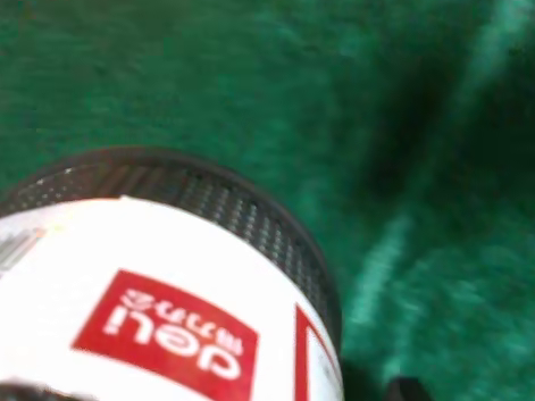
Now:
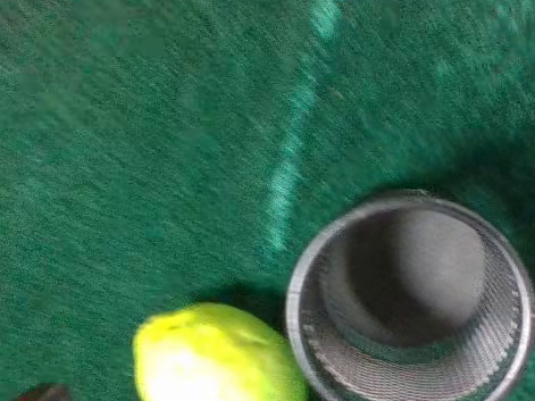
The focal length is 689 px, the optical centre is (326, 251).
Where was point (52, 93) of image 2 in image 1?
[141, 129]
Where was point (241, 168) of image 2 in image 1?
[337, 235]
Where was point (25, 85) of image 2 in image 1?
[110, 115]
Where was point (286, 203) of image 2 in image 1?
[379, 276]
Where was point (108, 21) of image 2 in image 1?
[218, 61]
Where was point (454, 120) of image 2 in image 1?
out of view
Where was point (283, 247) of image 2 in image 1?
[367, 319]
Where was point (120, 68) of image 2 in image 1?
[224, 114]
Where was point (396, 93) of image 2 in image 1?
[514, 182]
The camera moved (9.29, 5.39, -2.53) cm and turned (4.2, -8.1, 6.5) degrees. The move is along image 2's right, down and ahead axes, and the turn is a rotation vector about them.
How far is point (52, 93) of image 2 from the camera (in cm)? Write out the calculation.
Match in image 1: (141, 129)
Lens distortion: small
Corrected for the turn = (141, 129) rotated by (-4.2, 8.1, -6.5) degrees = (234, 199)
Disparity in x = 234 − 52 = 182 px
Pixels from centre = 234 − 326 = -92 px
Depth = (focal length × move right − pixels from centre × move ahead) ÷ disparity = (689 × 9.29 − (-92) × (-2.53)) ÷ 182 = (6400.81 − 232.76) ÷ 182 = 6168.05 ÷ 182 = 33.9 cm
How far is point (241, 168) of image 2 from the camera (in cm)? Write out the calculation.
Match in image 1: (337, 235)
Lens distortion: small
Corrected for the turn = (337, 235) rotated by (-4.2, 8.1, -6.5) degrees = (436, 279)
Disparity in x = 436 − 241 = 195 px
Pixels from centre = 436 − 326 = 110 px
Depth = (focal length × move right − pixels from centre × move ahead) ÷ disparity = (689 × 9.29 − 110 × (-2.53)) ÷ 195 = (6400.81 − (-278.3)) ÷ 195 = 6679.11 ÷ 195 = 34.3 cm
